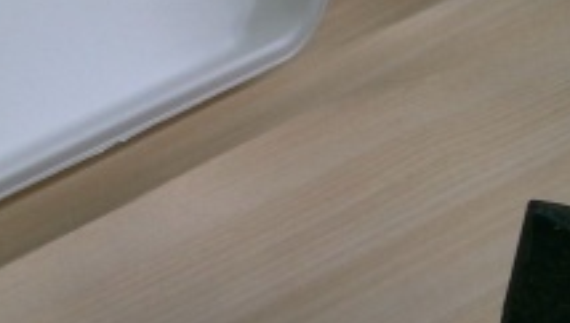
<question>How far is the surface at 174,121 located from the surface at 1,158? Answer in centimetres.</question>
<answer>About 5.9 centimetres.</answer>
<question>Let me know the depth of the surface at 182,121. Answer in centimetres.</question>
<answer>About 19.7 centimetres.</answer>
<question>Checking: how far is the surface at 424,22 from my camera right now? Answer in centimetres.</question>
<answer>About 23.7 centimetres.</answer>
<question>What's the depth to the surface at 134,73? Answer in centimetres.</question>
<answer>About 20.1 centimetres.</answer>
